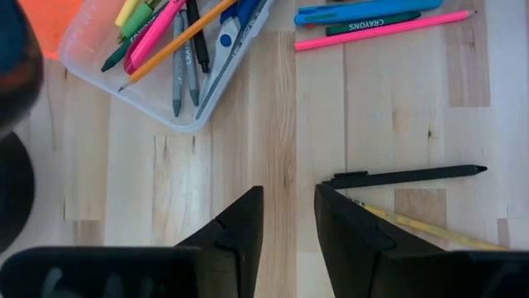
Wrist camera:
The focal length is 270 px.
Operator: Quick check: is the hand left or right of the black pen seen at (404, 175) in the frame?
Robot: left
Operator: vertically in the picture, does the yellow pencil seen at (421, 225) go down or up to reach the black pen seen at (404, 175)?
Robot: up
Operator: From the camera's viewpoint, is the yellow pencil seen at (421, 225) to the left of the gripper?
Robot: no
